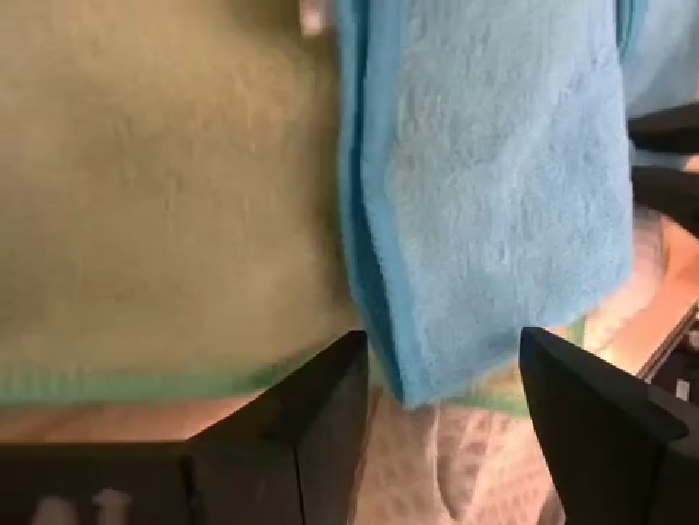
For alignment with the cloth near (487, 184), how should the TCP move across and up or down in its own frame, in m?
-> right: 0.011 m and up: 0.036 m
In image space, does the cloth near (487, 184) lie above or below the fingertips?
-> above
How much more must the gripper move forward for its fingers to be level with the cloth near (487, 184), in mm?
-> 14 mm
